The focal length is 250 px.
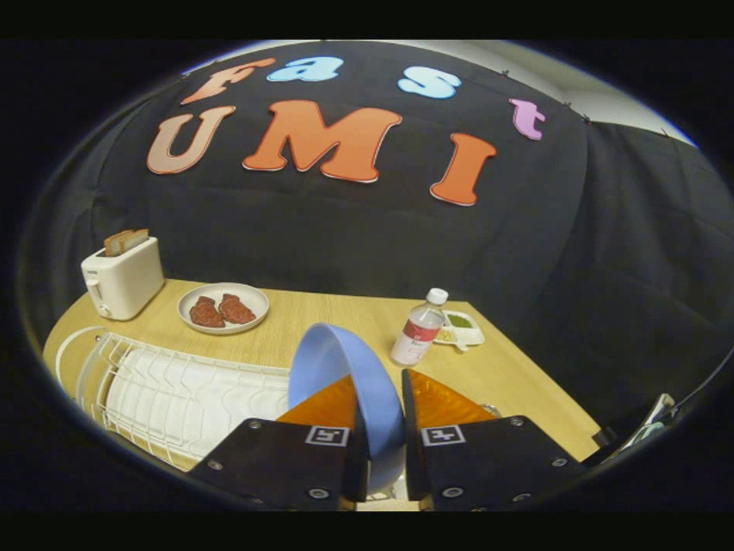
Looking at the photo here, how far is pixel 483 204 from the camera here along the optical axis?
24.86 inches

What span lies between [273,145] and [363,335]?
0.546m

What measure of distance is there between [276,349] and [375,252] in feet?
1.248

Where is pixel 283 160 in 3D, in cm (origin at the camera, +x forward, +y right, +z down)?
(51.9, -20.1, -31.4)

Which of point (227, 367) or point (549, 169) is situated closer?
point (227, 367)

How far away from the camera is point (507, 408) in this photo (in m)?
0.342

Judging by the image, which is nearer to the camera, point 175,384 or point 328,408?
point 328,408

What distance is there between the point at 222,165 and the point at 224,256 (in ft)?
0.917

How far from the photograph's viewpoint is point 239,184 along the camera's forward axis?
0.531 meters

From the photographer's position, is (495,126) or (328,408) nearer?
(328,408)

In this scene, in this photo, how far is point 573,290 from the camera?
69.3 cm

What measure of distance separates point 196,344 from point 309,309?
10.57 inches

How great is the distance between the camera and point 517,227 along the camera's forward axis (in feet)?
2.209

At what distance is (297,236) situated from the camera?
24.17 inches

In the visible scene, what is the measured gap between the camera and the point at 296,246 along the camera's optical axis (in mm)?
627

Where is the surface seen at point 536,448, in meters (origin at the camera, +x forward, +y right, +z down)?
(0.045, 0.052, 0.061)

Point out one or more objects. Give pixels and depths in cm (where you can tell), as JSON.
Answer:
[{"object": "blue plate", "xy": [340, 368]}, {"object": "white dish rack", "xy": [186, 394], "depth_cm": 25.0}]

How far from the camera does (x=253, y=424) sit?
7.0cm
